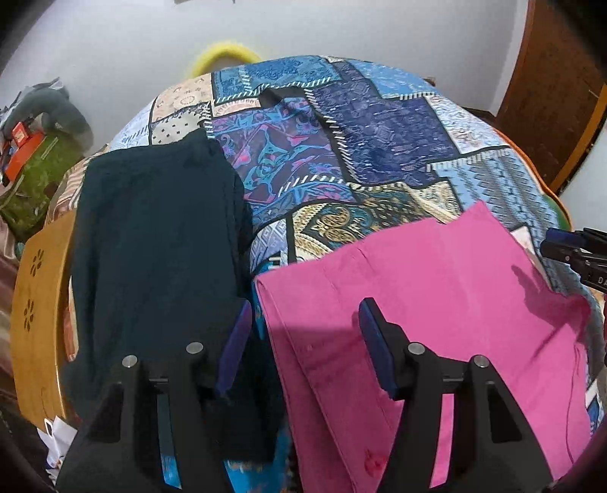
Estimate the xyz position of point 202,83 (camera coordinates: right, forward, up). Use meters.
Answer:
(-0.212, 0.365, 0.333)

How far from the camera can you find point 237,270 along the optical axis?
15.5 centimetres

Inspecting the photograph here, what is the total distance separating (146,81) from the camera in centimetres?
75.3

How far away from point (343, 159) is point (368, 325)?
0.840ft

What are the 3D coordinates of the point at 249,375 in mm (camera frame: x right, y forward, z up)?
(-33, 122, -79)

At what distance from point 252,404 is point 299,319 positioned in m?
0.06

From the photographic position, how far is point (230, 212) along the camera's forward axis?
18.2 cm

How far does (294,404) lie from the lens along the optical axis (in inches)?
4.31

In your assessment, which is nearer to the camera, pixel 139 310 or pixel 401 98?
pixel 139 310

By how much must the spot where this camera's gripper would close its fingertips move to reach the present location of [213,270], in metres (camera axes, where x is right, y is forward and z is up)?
(-0.061, 0.019, 0.016)

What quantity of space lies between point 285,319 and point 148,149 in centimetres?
23.3

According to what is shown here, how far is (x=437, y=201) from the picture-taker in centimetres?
27.2

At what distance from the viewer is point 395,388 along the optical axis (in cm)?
6.1

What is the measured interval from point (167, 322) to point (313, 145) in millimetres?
291

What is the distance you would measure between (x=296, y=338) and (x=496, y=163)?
1.276 ft

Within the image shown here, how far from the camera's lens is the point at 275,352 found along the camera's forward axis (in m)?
0.12

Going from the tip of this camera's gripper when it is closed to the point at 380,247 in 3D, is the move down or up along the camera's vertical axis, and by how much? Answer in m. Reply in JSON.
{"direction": "up", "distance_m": 0.032}

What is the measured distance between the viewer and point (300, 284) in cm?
14.5

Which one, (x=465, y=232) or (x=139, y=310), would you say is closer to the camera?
(x=139, y=310)

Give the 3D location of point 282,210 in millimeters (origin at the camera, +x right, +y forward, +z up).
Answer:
(-21, 229, 33)

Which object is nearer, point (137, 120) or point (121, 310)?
point (121, 310)

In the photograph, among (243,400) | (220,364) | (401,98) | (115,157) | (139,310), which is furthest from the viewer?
(401,98)

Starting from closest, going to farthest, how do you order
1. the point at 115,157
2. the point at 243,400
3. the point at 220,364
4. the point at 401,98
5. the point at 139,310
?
1. the point at 220,364
2. the point at 243,400
3. the point at 139,310
4. the point at 115,157
5. the point at 401,98

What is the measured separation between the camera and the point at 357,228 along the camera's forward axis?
0.20 m

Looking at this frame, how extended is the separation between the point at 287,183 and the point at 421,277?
17.1 cm

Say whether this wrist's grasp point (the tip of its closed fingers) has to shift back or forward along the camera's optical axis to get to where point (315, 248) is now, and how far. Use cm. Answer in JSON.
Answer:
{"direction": "forward", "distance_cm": 4.8}

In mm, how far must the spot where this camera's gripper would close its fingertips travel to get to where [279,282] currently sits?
22
